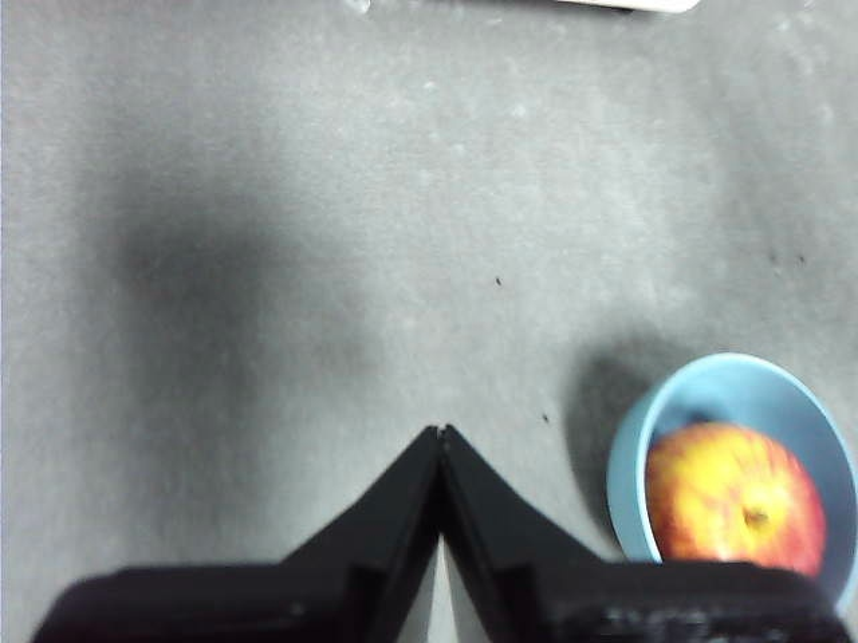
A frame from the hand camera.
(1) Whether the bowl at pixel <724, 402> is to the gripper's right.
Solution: Yes
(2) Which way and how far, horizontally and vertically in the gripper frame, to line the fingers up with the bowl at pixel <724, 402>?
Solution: Right: 139 millimeters, then down: 71 millimeters
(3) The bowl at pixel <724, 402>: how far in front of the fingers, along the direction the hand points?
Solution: 162 millimeters
